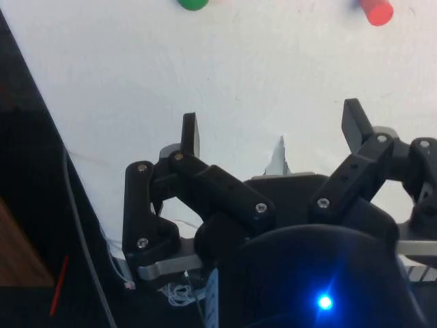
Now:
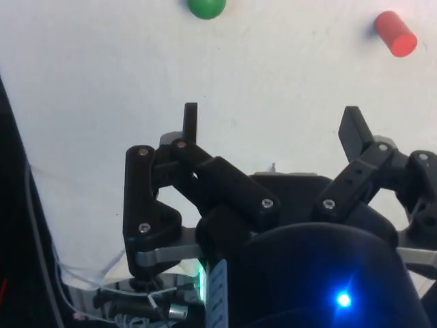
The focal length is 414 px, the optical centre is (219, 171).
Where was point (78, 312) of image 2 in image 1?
[128, 282]
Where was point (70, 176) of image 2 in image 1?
[103, 160]
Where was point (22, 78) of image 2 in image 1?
[51, 78]
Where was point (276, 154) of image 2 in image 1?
[283, 127]
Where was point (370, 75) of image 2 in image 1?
[361, 45]
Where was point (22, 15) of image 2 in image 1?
[43, 24]
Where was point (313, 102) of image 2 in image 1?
[310, 75]
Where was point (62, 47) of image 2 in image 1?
[79, 48]
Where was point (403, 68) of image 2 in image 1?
[394, 35]
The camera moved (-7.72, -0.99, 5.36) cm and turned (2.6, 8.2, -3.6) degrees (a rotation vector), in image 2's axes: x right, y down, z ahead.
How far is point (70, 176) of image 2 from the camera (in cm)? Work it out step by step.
Match in image 1: (103, 160)
Lens distortion: small
Without the rotation = (103, 160) rotated by (-2.6, -8.2, 3.6) degrees = (36, 169)
Shift in x = 36 - 70 = -34 px
Pixels from centre = 36 - 219 = -183 px
Depth = (focal length · move right - pixels from centre · move ahead) / shift = (414 · (-7.72) - (-183) · 5.36) / (-34) = (-3196.08 - (-980.88)) / (-34) = -2215.2 / (-34) = 65.2 cm
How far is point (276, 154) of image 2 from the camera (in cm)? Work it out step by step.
Match in image 1: (283, 127)
Lens distortion: small
Without the rotation = (283, 127) rotated by (-2.6, -8.2, 3.6) degrees = (225, 149)
Shift in x = 225 - 276 = -51 px
Pixels from centre = 225 - 219 = 6 px
Depth = (focal length · move right - pixels from centre · move ahead) / shift = (414 · (-7.72) - 6 · 5.36) / (-51) = (-3196.08 - 32.16) / (-51) = -3228.24 / (-51) = 63.3 cm
